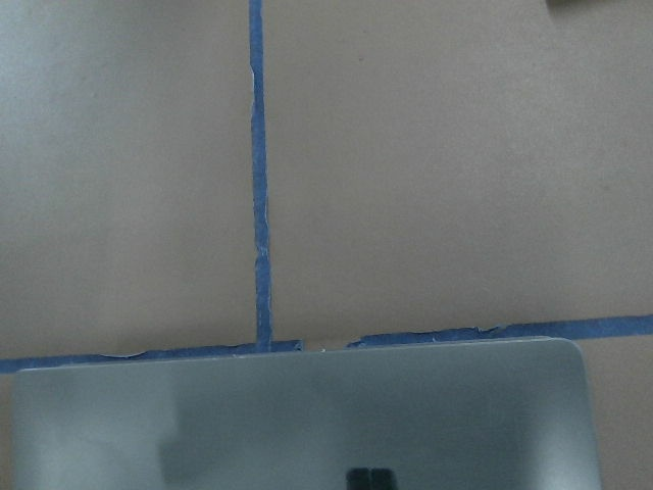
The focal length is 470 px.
What's the camera's distance to the spot at pixel (41, 71)? approximately 15.3 in
How far from the camera would you say the spot at pixel (250, 461) is? approximately 10.4 in
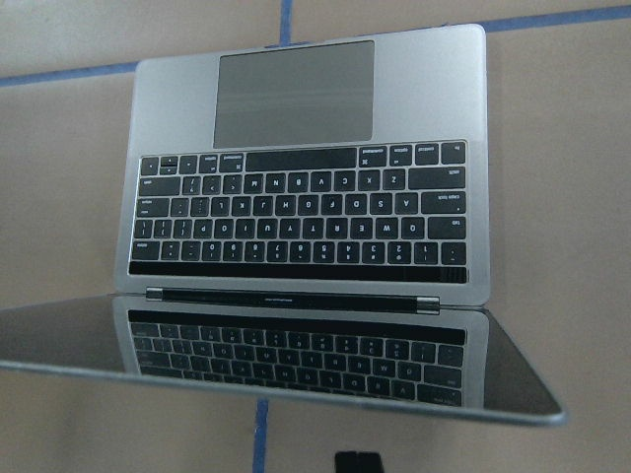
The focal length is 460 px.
What's the camera's distance to the spot at pixel (186, 238)? approximately 15.1 in
How far from the camera would you say the spot at pixel (228, 212) is? approximately 14.8 in
